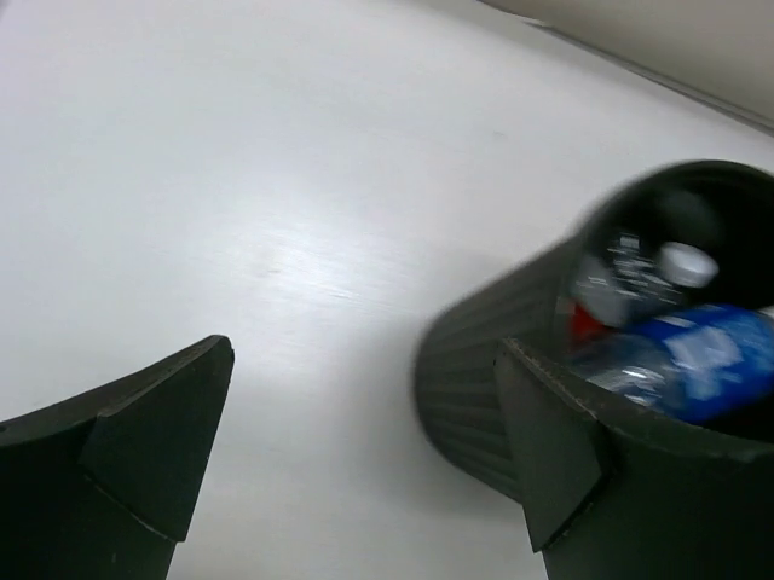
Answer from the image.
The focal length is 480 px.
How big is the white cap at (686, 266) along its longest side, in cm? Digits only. 4.2
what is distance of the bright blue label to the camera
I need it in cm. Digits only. 27.3
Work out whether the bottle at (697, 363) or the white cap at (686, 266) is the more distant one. white cap
